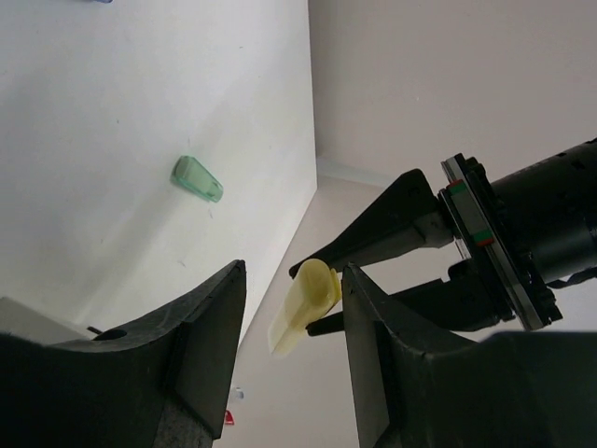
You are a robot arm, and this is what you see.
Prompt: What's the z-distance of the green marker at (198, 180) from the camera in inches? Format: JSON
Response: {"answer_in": 14.1}

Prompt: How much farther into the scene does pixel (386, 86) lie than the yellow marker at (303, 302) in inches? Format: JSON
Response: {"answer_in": 17.8}

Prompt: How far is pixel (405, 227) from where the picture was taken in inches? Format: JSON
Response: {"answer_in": 6.6}

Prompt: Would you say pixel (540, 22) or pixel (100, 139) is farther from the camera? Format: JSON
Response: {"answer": "pixel (540, 22)"}

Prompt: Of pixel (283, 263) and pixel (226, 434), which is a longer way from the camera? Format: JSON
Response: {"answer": "pixel (283, 263)"}

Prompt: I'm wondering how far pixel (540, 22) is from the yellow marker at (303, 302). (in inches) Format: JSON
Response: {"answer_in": 20.1}

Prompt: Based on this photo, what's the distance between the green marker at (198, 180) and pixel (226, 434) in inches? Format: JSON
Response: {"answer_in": 17.7}

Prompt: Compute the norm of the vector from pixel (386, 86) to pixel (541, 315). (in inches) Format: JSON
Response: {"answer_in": 21.5}

